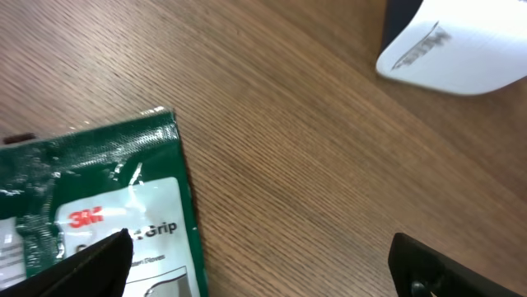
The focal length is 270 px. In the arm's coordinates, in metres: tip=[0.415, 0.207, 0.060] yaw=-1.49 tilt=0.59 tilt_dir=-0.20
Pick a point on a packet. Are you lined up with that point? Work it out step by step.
Packet: pixel (94, 181)
Where the gripper would land: (241, 220)
Offset right in the image ~ -0.079 m
Offset up in the image ~ 0.022 m
Image right, in the arm's axes = (cos(yaw), sin(yaw)) = (cos(-1.49), sin(-1.49)) = (0.081, -0.997)
Image up, in the arm's axes = (-sin(yaw), cos(yaw)) = (0.997, 0.081)
Move = offset right * image right + offset up * image up = -0.079 * (0.081, -0.997) + 0.022 * (0.997, 0.081) = (0.016, 0.081) m
Target = tip + move = (0.415, 0.207) + (0.016, 0.081) = (0.431, 0.288) m
Distance to move = sqrt(0.016**2 + 0.081**2) = 0.083 m
Lined up (within 0.02 m)? 0.083 >= 0.02, so no
